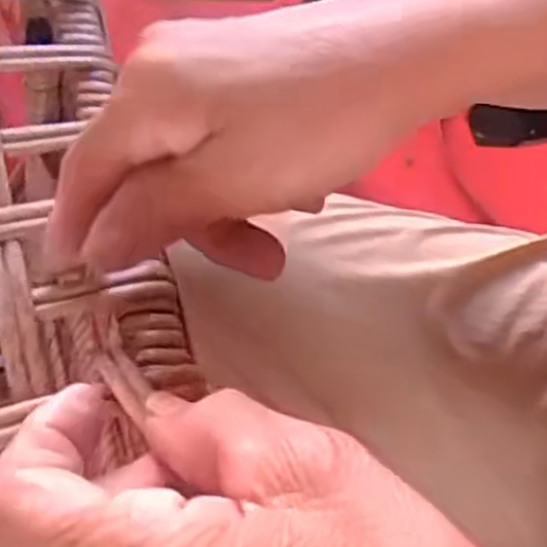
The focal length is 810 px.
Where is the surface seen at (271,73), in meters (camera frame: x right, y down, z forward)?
(0.000, -0.056, 0.223)

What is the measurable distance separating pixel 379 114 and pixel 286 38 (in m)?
0.035

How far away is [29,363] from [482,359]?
21.0 cm

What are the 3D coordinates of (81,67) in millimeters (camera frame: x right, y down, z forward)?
(-76, -82, 321)

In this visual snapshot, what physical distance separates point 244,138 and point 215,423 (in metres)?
0.077

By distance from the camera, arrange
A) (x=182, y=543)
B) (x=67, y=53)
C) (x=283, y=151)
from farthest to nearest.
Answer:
(x=67, y=53) > (x=283, y=151) > (x=182, y=543)

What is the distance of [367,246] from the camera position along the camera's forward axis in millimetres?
393

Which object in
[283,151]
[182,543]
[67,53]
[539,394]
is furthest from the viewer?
[539,394]

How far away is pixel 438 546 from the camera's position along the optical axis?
0.594 ft

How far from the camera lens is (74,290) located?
10.95 inches

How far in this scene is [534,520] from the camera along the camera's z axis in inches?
15.63

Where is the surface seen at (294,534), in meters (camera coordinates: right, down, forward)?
(0.005, 0.053, 0.175)

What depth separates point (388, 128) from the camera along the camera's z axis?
234mm

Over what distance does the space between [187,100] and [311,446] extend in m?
0.101

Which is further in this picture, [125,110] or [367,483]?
[125,110]

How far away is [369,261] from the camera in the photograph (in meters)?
0.386

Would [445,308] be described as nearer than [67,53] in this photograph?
No

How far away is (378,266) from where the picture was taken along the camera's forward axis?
0.383 metres

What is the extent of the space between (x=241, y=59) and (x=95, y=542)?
0.129 m

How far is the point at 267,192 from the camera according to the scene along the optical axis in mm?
232

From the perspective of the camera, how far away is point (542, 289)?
38.7 centimetres

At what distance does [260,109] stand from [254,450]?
0.091 meters
